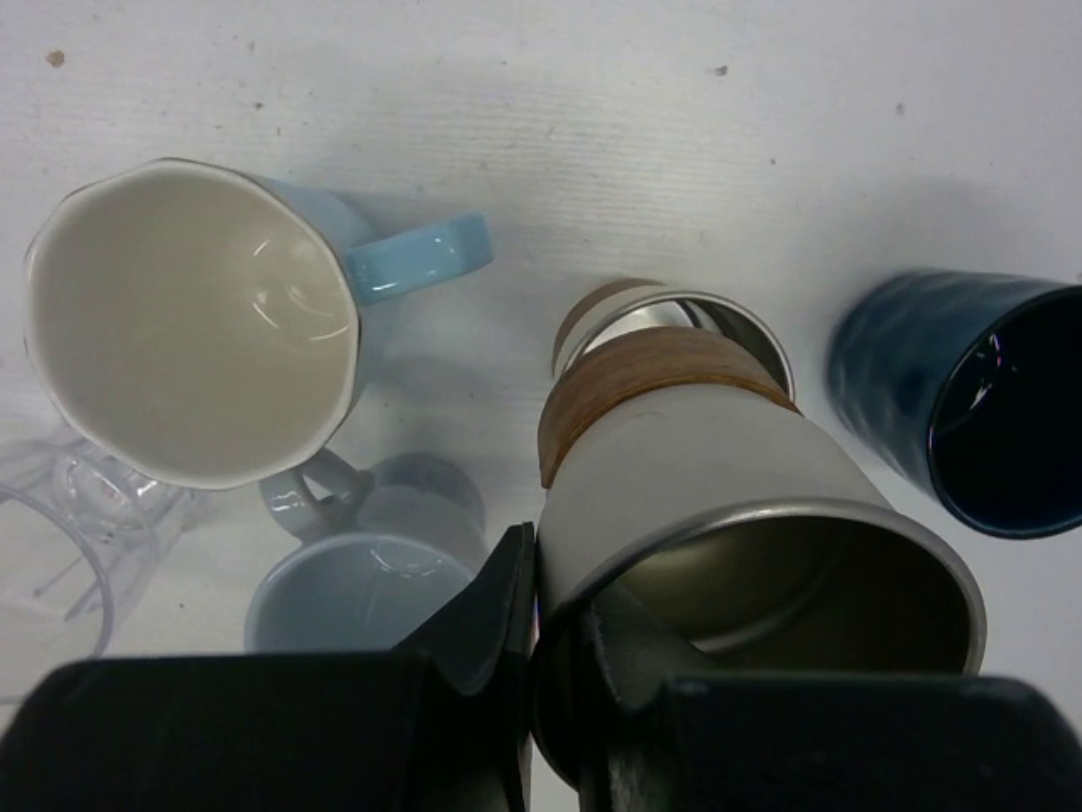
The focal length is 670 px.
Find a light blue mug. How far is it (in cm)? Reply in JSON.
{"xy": [205, 313], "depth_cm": 19.7}
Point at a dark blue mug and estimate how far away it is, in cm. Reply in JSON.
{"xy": [952, 367], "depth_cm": 21.0}
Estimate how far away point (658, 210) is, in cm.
27.0
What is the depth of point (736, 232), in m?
0.28
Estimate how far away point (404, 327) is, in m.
0.28
